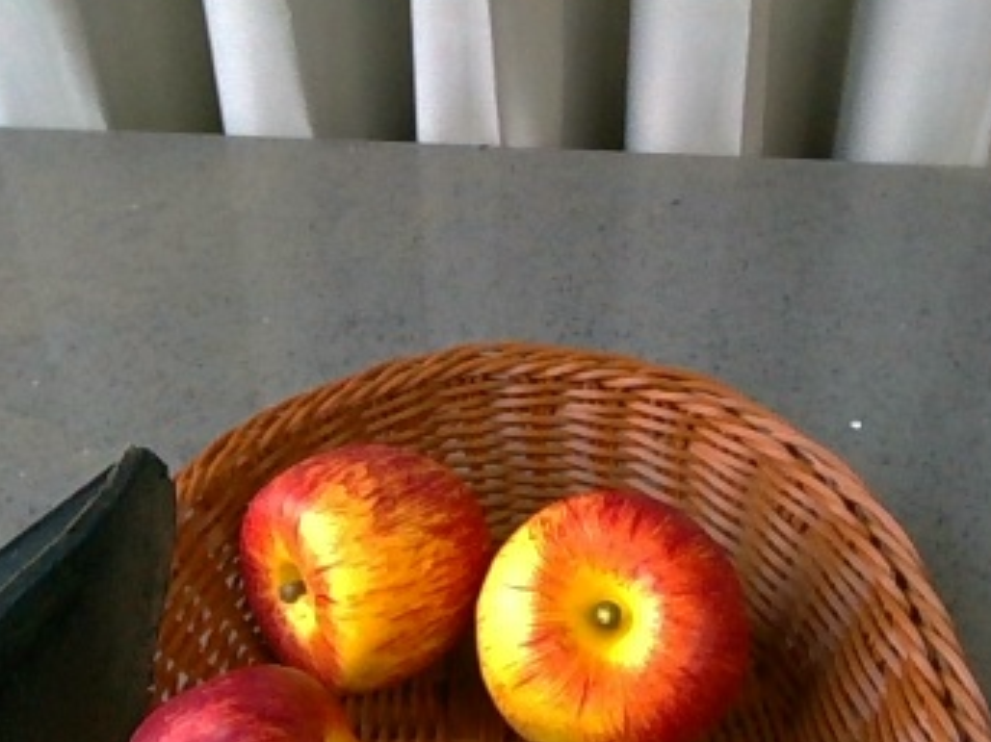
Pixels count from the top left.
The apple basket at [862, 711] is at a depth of thirty centimetres.
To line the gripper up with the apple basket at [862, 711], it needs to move eight centimetres right.
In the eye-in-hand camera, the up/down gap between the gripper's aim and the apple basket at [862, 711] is nineteen centimetres down.
